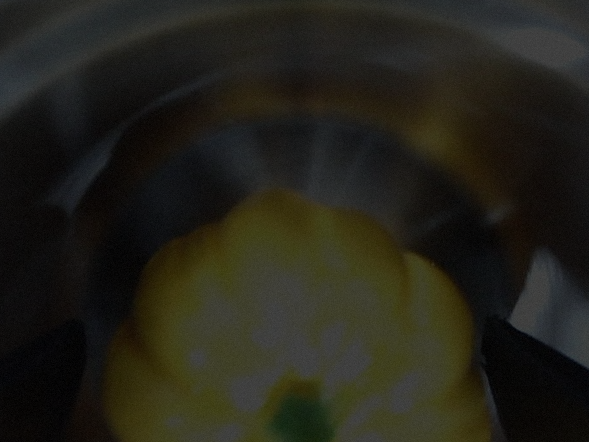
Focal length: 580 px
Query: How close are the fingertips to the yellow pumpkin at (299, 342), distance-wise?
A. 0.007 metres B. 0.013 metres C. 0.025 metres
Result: C
